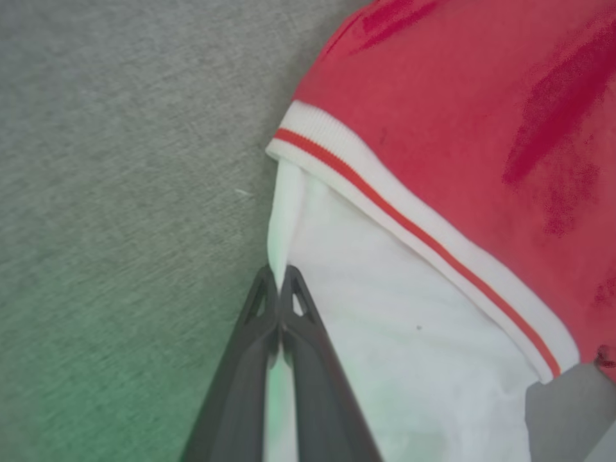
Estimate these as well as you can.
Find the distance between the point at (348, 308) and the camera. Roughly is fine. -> 0.11 m
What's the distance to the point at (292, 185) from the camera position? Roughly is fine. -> 0.10 m
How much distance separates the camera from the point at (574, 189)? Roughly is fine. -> 0.15 m
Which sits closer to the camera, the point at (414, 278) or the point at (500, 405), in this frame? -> the point at (414, 278)
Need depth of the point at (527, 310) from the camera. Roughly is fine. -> 0.14 m
